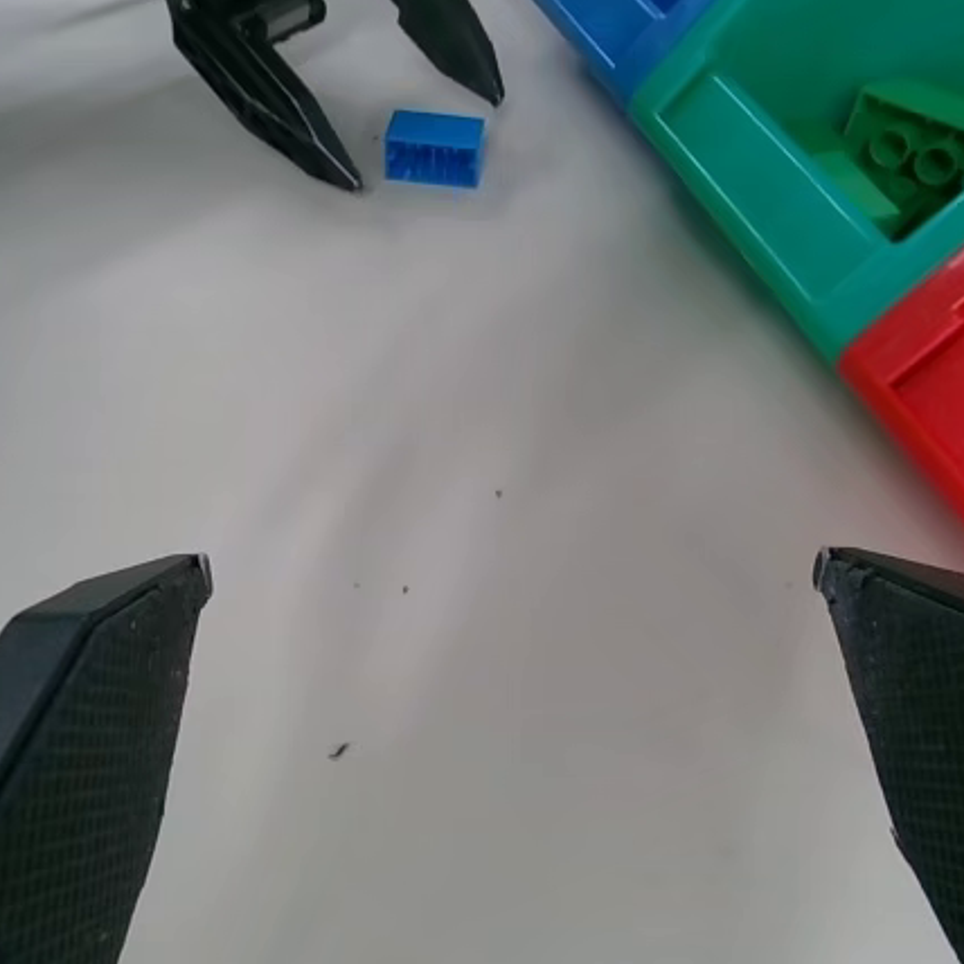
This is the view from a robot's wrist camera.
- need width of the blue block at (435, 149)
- Roughly 2.2 cm.
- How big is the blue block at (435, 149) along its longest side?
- Roughly 3.2 cm.
